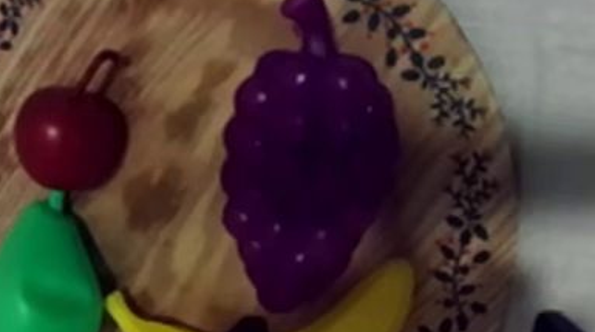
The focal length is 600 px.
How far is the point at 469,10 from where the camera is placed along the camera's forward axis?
0.244m

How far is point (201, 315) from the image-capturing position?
0.298 metres

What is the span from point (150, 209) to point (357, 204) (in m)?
0.122

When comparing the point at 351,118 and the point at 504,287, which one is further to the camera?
the point at 504,287

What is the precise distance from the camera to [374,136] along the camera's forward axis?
0.221 meters

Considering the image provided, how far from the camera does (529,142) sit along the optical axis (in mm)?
247

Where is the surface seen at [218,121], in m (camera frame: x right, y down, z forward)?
(-0.037, -0.021, 0.280)

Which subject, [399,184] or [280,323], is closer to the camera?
[399,184]

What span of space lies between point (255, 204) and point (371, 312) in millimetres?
67

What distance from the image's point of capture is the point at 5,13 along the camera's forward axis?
0.952 ft

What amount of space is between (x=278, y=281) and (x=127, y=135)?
0.109 m

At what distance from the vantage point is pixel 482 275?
9.89 inches

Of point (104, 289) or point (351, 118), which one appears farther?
point (104, 289)

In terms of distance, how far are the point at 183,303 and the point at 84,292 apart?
5.3 cm

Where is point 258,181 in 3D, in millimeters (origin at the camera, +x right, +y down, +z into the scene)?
(-15, 6, 226)

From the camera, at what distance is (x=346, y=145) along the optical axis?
0.217 m

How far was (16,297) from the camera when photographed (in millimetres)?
256
